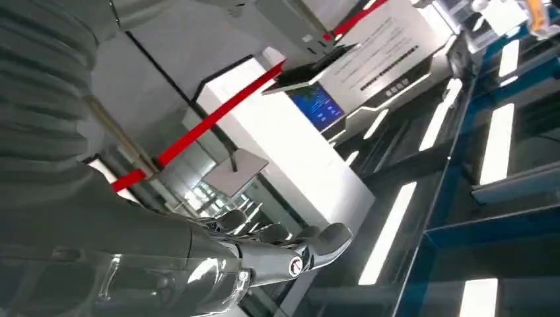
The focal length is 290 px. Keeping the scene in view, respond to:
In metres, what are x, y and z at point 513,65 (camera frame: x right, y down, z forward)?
(3.035, -1.245, 3.682)

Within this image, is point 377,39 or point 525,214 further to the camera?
point 377,39

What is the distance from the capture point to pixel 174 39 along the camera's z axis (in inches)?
88.09

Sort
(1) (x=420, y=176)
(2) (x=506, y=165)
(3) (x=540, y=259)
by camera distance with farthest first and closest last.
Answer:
1. (1) (x=420, y=176)
2. (2) (x=506, y=165)
3. (3) (x=540, y=259)

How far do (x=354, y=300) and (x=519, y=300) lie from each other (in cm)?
127.9

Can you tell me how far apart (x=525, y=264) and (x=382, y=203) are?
181.3cm

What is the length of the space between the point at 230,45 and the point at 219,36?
41.0 centimetres

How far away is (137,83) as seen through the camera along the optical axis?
2397mm

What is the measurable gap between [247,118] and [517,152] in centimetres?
277.2

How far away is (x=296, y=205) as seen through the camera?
12.154 feet

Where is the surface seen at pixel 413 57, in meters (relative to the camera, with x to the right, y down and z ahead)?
(2.551, -1.998, 5.444)

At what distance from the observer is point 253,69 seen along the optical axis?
3.951 metres

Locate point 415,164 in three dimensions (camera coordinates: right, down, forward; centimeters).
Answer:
(174.5, 4.1, 369.9)

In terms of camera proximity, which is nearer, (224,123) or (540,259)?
(540,259)

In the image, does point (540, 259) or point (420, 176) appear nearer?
point (540, 259)

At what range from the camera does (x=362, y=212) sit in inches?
150.84

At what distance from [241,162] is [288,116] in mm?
2343

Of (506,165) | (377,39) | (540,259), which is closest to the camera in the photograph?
(540,259)

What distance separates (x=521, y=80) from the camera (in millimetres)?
3336

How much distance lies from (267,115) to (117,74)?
1865 mm

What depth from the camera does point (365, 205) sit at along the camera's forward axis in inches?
153.36

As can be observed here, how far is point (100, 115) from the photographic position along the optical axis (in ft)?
3.735

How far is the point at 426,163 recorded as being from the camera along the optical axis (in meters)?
3.512
